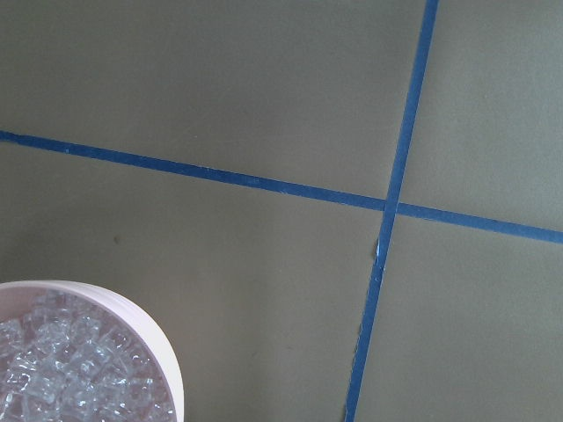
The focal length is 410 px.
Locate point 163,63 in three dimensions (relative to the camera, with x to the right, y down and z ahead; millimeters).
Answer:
(-104, -128, 355)

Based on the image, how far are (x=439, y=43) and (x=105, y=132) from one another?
30.0cm

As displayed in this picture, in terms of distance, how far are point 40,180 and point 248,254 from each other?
19.9 centimetres

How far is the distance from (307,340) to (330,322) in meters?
0.026

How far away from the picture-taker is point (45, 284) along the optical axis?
0.269 metres

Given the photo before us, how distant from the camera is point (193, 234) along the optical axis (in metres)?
0.362

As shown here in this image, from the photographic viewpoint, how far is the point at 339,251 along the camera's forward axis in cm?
35.7

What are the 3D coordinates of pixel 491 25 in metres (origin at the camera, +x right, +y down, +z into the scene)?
(0.176, -0.155, 0.342)

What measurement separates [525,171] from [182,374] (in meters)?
0.350

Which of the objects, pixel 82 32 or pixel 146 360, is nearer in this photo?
pixel 146 360

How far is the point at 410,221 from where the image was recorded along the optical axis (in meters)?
0.354

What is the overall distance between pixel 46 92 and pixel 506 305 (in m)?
0.447

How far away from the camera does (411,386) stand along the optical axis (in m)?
0.360

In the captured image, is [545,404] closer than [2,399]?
No

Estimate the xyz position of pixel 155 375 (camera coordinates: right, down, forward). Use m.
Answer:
(-0.103, 0.134, 0.329)

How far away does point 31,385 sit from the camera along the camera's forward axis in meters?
0.328

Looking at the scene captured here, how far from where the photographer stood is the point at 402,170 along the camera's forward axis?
35.2 centimetres

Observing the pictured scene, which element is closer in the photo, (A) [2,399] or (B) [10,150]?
(A) [2,399]

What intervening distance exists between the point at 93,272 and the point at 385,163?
0.911ft

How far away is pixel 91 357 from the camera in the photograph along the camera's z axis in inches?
12.85

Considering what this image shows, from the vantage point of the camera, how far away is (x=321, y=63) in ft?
1.148
